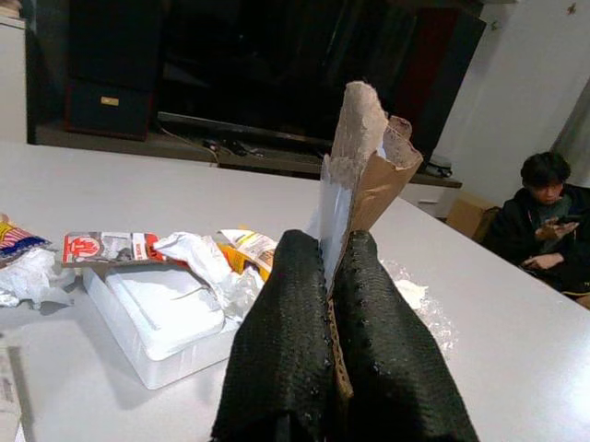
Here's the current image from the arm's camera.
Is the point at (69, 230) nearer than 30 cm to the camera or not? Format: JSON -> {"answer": false}
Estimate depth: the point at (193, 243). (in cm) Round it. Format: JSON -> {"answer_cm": 34}
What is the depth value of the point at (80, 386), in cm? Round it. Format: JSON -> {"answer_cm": 24}
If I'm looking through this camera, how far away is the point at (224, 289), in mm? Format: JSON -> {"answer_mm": 316}
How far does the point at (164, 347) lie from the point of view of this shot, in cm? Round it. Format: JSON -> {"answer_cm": 26}
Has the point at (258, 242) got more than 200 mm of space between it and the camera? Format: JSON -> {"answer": true}
